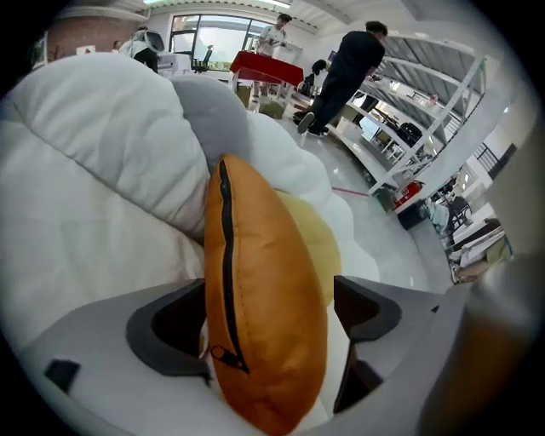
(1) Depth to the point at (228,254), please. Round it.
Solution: Roughly 12 centimetres from the viewpoint.
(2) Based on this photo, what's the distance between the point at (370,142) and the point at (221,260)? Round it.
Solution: Roughly 256 centimetres in a straight line.
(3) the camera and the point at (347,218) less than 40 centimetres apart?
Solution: No.
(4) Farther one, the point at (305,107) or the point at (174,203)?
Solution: That's the point at (305,107).
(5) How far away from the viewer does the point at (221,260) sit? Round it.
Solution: Approximately 11 centimetres.
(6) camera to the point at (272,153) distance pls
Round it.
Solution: Somewhere near 38 centimetres.
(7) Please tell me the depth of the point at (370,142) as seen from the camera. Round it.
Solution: Depth: 161 centimetres.
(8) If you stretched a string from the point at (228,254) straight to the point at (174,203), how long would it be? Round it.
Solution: Roughly 10 centimetres.
